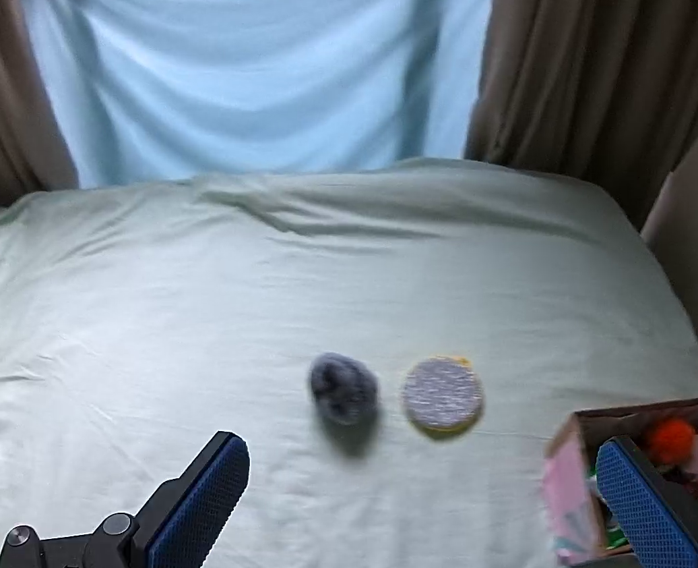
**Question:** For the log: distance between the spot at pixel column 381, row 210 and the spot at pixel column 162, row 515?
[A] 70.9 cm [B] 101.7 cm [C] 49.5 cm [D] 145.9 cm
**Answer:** A

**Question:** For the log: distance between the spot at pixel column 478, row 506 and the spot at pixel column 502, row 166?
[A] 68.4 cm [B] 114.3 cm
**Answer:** A

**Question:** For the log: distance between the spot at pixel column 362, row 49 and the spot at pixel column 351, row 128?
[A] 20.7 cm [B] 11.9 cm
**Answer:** A

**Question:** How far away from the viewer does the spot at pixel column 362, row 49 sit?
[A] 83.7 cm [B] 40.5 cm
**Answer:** A

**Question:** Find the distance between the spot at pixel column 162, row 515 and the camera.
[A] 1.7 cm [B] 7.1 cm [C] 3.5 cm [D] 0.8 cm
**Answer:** B

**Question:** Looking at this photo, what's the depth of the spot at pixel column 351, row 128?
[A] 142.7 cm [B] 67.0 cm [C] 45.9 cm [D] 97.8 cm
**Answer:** D

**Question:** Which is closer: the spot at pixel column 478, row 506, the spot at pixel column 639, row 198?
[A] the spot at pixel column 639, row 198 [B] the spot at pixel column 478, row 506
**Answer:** B

